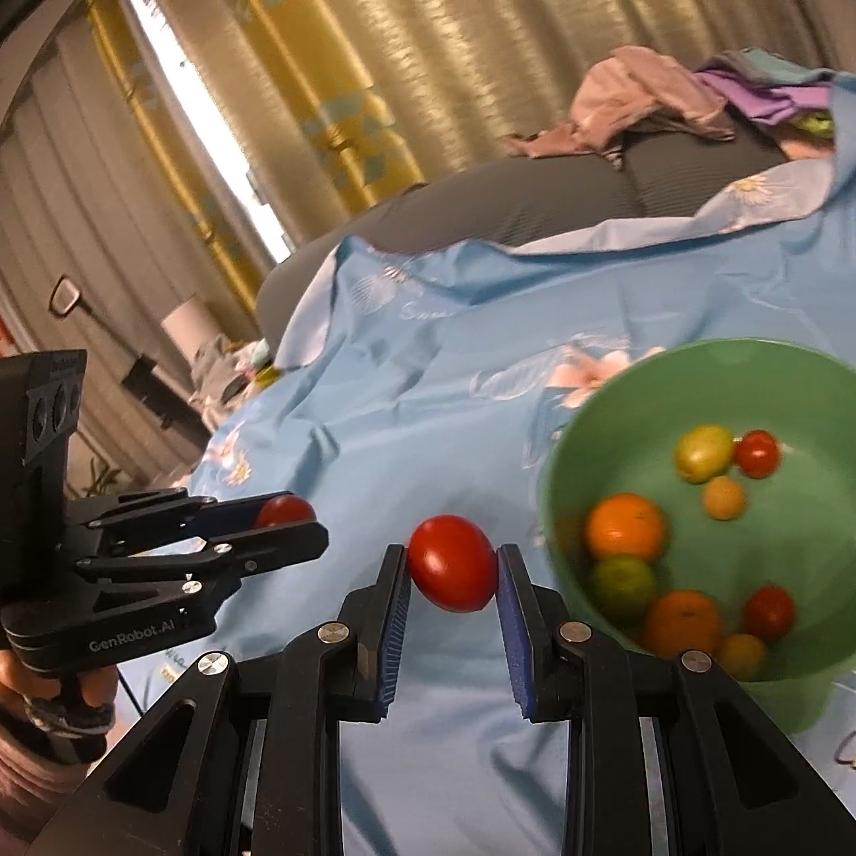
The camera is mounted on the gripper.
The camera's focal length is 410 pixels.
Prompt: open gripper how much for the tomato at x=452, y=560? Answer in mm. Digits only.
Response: 25

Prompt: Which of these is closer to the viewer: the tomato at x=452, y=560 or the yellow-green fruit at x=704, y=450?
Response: tomato

